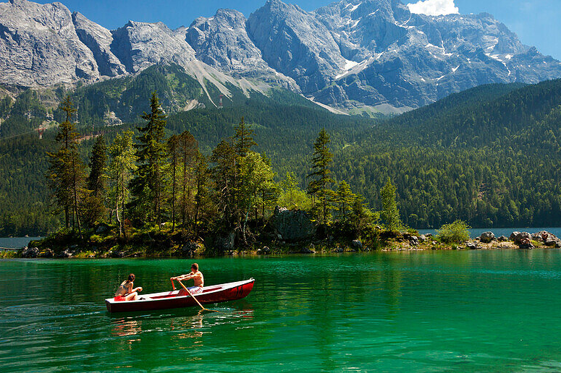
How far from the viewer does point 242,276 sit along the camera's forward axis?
139ft

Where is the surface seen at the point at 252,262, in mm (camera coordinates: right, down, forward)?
(-3577, 10100, 58921)

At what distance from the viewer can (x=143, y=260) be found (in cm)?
6596

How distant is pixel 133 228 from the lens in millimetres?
78852

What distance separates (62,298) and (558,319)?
1209 inches

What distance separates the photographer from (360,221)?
79.2 metres

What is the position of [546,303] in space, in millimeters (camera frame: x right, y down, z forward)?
(16177, 7192, 25316)

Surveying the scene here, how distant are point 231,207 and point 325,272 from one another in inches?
1416

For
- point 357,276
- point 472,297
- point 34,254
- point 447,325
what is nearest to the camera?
point 447,325

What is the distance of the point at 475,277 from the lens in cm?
3843

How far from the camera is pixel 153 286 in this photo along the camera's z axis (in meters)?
36.3

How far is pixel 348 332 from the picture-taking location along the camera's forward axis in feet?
64.2

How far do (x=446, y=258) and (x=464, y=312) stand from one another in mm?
39253

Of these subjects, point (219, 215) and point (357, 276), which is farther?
point (219, 215)

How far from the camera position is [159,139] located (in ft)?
264

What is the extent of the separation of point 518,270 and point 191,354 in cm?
3870

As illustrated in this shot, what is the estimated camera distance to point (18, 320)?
79.6 ft

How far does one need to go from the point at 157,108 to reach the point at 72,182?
18.3 meters

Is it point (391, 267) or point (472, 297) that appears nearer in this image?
point (472, 297)

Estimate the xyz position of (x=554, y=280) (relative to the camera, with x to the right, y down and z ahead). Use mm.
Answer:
(23704, 8145, 35766)

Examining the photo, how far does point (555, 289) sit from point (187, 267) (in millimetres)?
38954

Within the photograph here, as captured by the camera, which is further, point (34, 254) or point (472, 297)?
point (34, 254)

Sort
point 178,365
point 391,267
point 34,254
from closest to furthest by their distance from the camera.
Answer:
1. point 178,365
2. point 391,267
3. point 34,254
